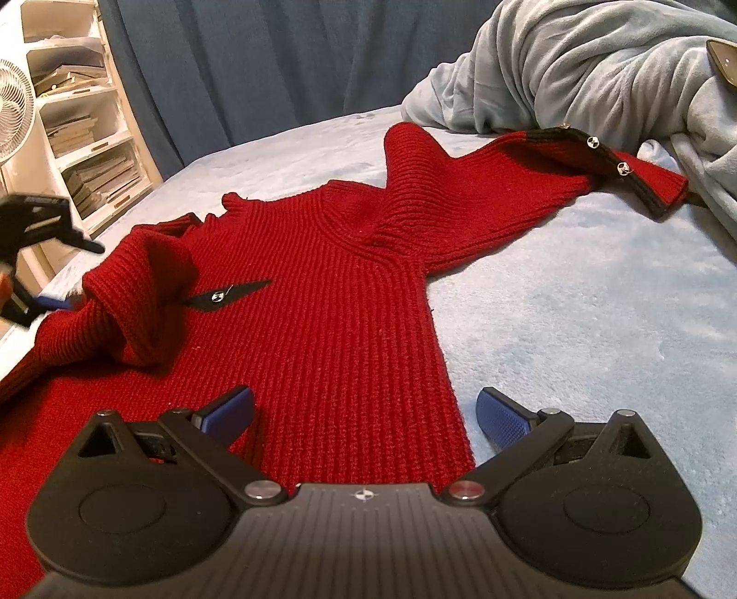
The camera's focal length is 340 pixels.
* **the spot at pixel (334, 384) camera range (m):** 0.16
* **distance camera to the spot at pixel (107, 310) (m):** 0.17
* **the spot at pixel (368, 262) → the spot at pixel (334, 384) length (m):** 0.10
